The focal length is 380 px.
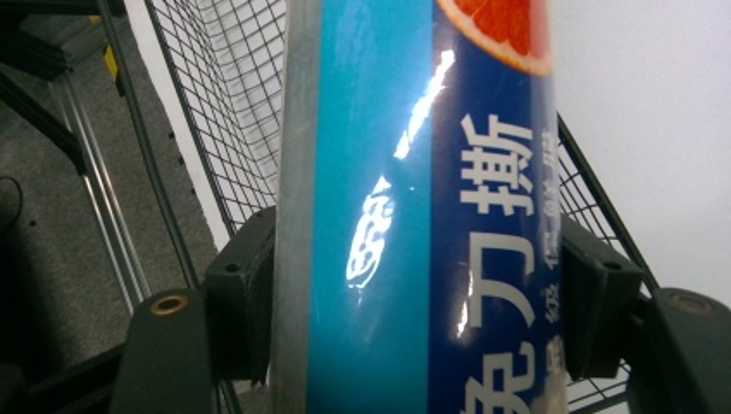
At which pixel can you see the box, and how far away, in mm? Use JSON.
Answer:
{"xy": [423, 214], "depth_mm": 59}

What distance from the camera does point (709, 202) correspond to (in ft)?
0.638

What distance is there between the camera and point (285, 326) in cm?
6.6

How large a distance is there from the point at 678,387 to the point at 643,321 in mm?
17

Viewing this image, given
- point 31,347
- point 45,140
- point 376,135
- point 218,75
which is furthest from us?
point 45,140

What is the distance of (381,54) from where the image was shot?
6.1 centimetres

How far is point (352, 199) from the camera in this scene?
61 mm

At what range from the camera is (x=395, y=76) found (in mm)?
60

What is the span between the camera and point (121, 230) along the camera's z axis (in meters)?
1.112

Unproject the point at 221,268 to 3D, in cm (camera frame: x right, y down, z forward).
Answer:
(-2.7, 1.2, 7.1)

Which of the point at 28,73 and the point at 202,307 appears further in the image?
the point at 28,73

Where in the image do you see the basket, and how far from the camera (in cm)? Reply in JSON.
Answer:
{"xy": [233, 111], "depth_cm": 26.6}

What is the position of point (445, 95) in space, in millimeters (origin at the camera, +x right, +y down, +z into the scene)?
(13, -18, 60)

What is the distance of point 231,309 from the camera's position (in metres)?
0.070

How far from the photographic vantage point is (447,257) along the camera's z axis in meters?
0.058

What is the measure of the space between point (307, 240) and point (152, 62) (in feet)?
0.997

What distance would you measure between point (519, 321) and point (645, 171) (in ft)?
0.636

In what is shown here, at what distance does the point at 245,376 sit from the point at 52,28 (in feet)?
5.515

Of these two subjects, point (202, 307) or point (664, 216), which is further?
point (664, 216)
